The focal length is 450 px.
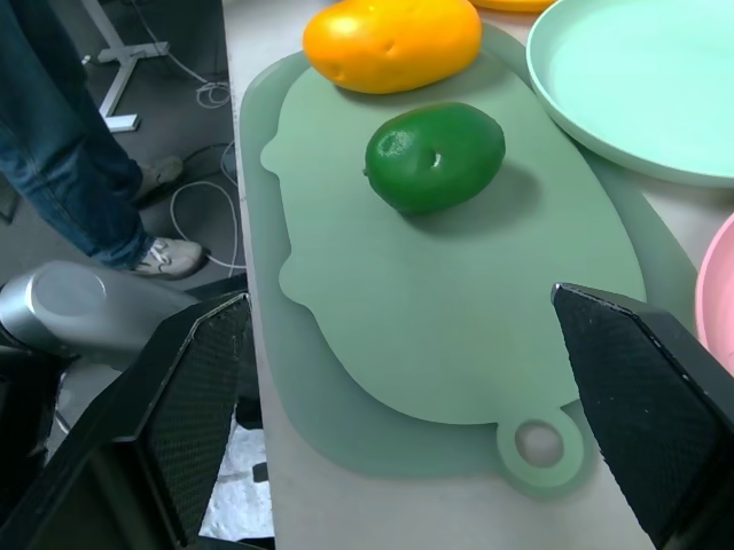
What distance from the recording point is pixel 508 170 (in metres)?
0.26

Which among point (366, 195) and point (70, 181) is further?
point (70, 181)

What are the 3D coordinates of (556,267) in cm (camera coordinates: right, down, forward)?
(9.4, -0.3, 21.9)

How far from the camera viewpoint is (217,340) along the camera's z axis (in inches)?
3.22

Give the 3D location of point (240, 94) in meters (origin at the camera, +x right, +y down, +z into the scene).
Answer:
(-0.091, -0.135, 0.338)

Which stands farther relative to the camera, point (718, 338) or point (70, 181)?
point (70, 181)

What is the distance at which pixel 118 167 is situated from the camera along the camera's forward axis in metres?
1.08

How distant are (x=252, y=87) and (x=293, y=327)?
20.5cm

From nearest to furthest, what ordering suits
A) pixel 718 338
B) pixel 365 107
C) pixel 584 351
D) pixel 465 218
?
pixel 584 351, pixel 718 338, pixel 465 218, pixel 365 107

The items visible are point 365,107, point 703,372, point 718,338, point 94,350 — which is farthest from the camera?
point 94,350

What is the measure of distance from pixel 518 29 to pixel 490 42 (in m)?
0.03

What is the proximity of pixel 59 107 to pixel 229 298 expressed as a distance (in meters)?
0.96

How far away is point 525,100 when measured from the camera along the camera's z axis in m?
0.28

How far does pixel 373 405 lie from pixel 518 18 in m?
0.31

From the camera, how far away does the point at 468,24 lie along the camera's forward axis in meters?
0.27

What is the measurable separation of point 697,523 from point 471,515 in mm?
124

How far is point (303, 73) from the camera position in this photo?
33.0 cm

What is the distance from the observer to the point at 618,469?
77 millimetres

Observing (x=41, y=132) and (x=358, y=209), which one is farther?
(x=41, y=132)

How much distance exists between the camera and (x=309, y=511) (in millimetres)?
178

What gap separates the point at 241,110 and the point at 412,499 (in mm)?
274

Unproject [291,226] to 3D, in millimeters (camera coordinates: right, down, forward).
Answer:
(-39, -27, 257)

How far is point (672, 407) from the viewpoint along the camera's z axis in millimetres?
64
